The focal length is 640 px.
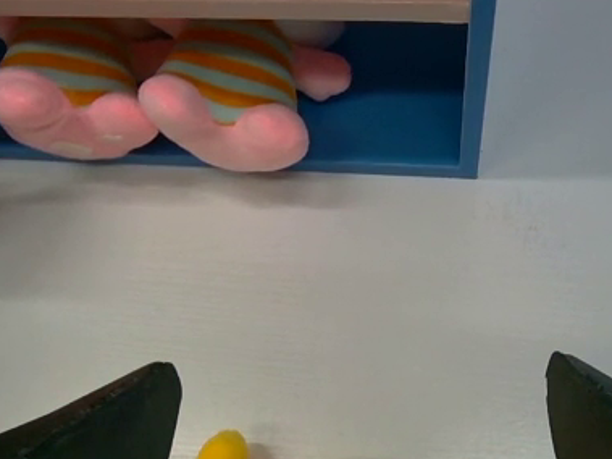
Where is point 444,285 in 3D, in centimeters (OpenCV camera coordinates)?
(8.4, 3.4, 37.9)

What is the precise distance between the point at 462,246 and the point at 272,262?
120 millimetres

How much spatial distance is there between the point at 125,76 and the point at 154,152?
52 millimetres

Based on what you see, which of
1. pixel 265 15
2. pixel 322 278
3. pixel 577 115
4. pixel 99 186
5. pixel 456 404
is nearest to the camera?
pixel 265 15

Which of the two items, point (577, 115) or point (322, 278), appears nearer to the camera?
point (322, 278)

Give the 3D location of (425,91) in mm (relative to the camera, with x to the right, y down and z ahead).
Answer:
(81, -93, 436)

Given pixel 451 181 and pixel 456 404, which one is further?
pixel 451 181

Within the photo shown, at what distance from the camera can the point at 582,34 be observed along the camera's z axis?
0.456m

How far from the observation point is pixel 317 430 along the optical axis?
34.8 cm

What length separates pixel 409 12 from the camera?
30.3 cm

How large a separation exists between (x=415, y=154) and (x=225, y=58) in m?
0.129

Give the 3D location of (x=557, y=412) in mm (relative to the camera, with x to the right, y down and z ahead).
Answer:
(54, 40, 130)

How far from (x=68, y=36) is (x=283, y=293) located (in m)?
0.206

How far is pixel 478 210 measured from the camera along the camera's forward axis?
1.311 feet

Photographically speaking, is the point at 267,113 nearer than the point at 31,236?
Yes

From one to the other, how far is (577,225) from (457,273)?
0.082 m

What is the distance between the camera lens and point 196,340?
1.277 ft

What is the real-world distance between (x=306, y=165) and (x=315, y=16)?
12.9 cm

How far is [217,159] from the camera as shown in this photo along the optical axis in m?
0.396

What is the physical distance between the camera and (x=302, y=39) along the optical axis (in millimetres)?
423

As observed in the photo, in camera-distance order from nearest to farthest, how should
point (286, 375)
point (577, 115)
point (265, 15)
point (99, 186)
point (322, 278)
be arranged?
point (265, 15)
point (286, 375)
point (322, 278)
point (577, 115)
point (99, 186)

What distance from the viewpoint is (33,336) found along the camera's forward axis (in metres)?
0.410

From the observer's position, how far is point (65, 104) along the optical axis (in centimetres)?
40.5
